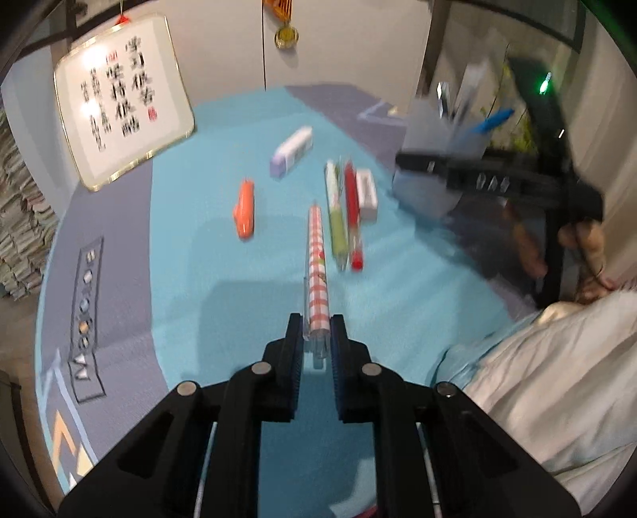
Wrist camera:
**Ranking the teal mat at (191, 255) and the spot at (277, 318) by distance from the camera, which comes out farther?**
The teal mat at (191, 255).

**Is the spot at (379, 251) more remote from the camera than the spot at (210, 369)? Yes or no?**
yes

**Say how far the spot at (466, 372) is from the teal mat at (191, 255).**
~21.4 centimetres

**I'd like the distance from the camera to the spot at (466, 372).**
12.3 centimetres or so.

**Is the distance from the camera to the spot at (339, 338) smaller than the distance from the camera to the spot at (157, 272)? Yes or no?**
yes

